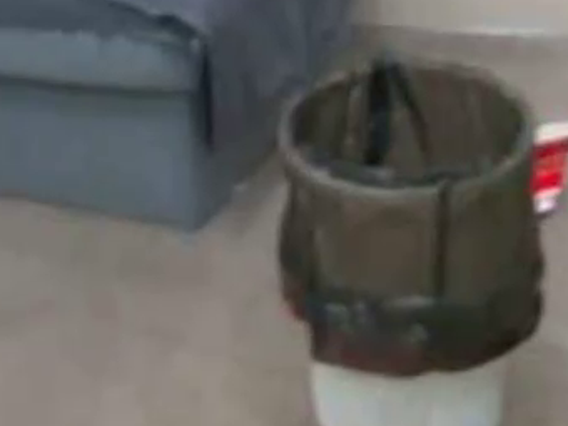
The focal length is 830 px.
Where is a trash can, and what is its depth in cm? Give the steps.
Location: (406, 264)
Opposite edges: (279, 268), (543, 268)
Size in the image = 543 - 279 = 264 px
True size: about 23.7 cm
Distance from the camera = focal length * true size / size in the image = 830 * 23.7 / 264 = 74.5 cm
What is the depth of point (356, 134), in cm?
89.2
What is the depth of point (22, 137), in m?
1.301
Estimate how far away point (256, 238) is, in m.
1.173
